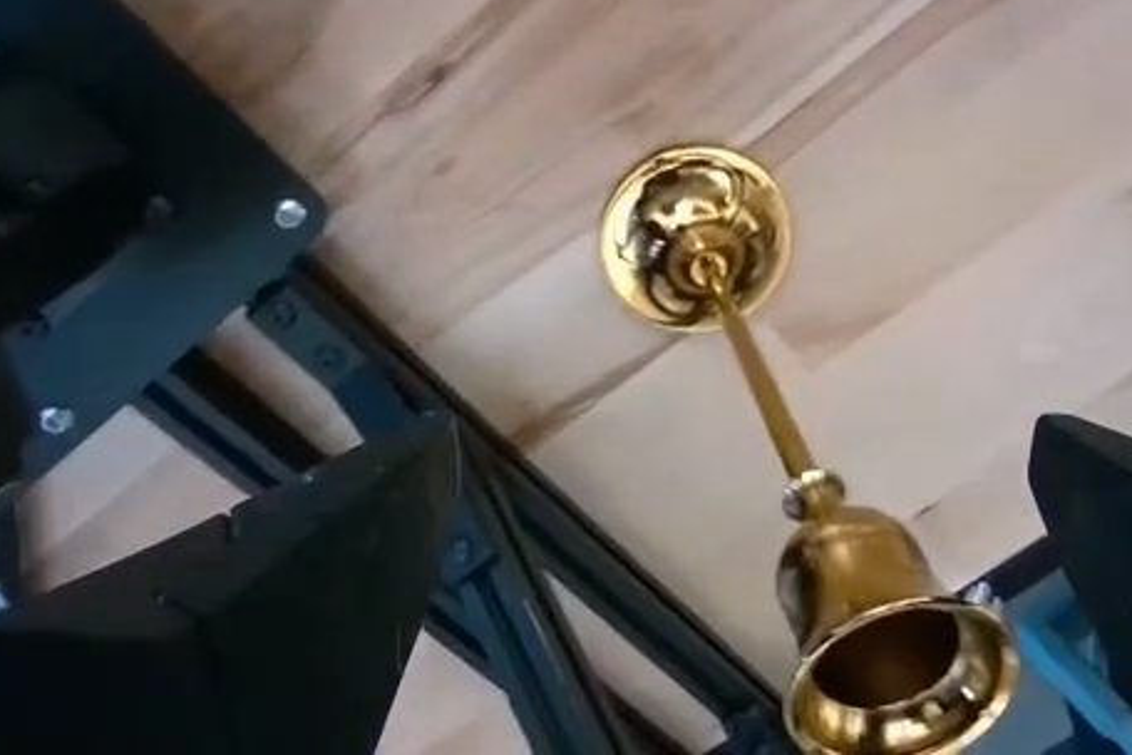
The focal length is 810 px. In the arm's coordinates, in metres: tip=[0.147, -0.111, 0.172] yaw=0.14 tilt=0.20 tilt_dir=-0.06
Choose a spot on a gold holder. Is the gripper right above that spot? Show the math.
Gold holder: pixel (902, 689)
Spot straight below the gripper: (596, 177)
Error right in the picture: about 0.022 m
Error up in the picture: about -0.034 m
Picture right, in the arm's axes = (cos(yaw), sin(yaw)) = (cos(0.14), sin(0.14)) = (0.990, 0.140)
Picture up, in the arm's axes = (-sin(yaw), cos(yaw)) = (-0.140, 0.990)
Move = error right * picture right + error up * picture up = 0.022 * (0.990, 0.140) + (-0.034) * (-0.140, 0.990) = (0.027, -0.031) m
Goal = tip + move = (0.147, -0.111) + (0.027, -0.031) = (0.174, -0.142) m
Length of the move = sqrt(0.027^2 + (-0.031)^2) = 0.041 m
Lined up (within 0.02 m)? 0.041 >= 0.02, so no
